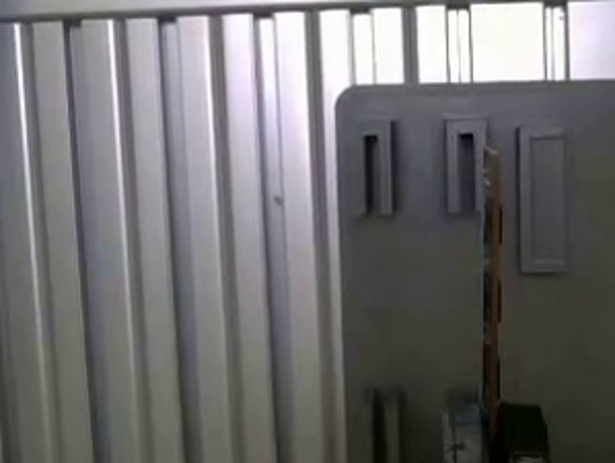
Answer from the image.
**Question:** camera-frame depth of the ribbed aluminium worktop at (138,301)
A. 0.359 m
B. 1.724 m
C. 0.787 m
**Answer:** A

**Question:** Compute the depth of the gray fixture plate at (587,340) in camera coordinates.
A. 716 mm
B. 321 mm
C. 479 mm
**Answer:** B

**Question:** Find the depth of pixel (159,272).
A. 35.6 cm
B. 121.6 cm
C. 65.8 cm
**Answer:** A

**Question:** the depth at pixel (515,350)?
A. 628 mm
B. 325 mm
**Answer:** B

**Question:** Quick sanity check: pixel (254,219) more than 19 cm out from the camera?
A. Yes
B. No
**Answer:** A

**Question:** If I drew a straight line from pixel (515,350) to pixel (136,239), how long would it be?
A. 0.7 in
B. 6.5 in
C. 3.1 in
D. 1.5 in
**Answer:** B

